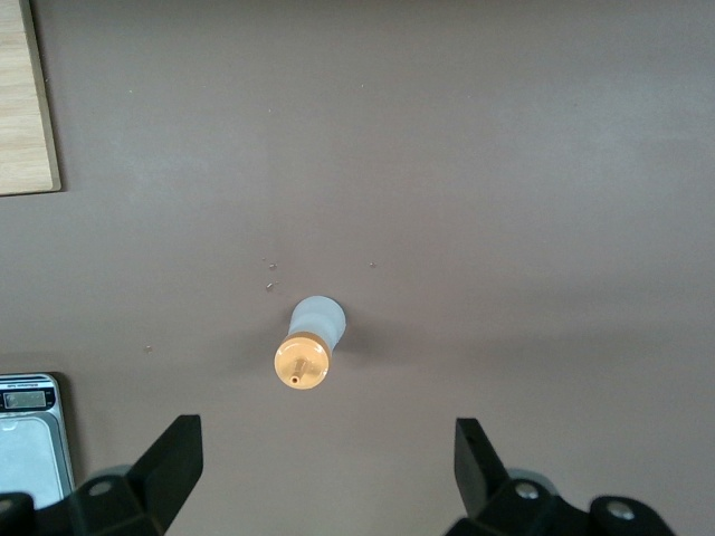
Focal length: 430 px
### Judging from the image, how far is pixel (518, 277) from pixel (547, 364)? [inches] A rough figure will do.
About 5 in apart.

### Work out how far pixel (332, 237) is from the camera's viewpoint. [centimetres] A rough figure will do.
Looks like 56 cm.

